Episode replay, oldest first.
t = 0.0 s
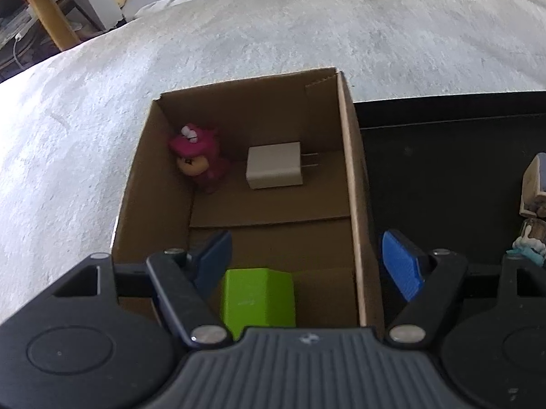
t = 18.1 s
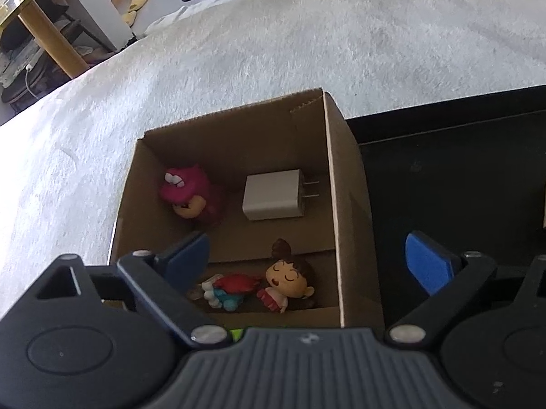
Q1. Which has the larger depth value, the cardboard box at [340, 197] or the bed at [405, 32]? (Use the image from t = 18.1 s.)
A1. bed

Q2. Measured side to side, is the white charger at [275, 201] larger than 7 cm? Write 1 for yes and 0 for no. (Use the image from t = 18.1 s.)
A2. 0

